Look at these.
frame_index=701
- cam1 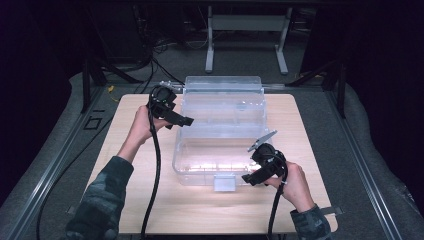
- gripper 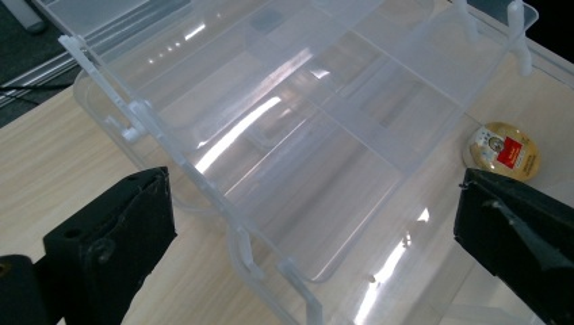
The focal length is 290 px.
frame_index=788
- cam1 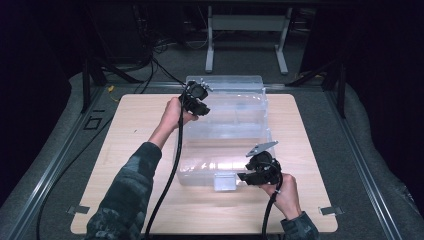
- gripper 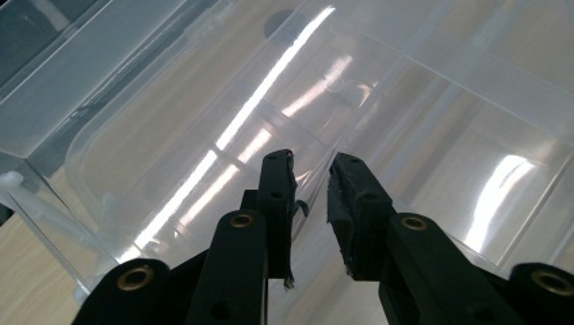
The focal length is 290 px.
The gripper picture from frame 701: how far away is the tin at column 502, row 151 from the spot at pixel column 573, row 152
12.2 cm
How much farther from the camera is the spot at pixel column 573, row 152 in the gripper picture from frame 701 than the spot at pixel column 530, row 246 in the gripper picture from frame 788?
11.2 cm
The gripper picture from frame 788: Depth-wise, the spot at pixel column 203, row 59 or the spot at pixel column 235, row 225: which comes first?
the spot at pixel column 235, row 225
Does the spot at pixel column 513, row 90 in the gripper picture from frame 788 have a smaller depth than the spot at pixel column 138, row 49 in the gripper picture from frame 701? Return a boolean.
true
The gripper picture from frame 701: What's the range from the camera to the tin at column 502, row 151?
30.9 cm
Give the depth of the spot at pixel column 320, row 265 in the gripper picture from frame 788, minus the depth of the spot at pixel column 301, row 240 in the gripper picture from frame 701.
-4.1 cm
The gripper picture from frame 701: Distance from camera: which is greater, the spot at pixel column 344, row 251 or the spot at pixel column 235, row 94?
the spot at pixel column 235, row 94
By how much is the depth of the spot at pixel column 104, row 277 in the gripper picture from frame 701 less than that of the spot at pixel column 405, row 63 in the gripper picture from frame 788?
24.4 cm
